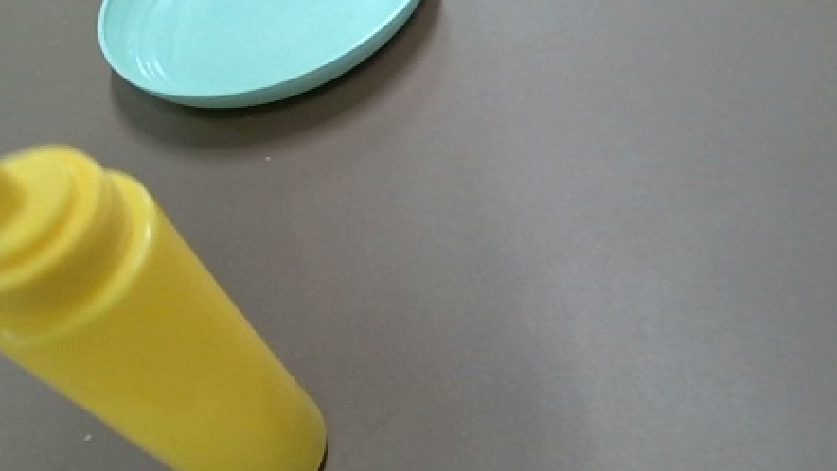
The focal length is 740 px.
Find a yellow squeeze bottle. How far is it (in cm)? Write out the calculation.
Position in the image: (71, 273)
Endpoints: (44, 379), (160, 208)
Size in pixels = √((160 - 44)² + (379 - 208)²) = 207 px
Physical size ≈ 4.5 cm
Distance = focal length × physical size / size in pixels = 740 × 4.5 / 207 = 16.1 cm
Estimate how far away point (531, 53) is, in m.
0.36
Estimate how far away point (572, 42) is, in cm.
36.0
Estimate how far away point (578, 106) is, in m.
0.34
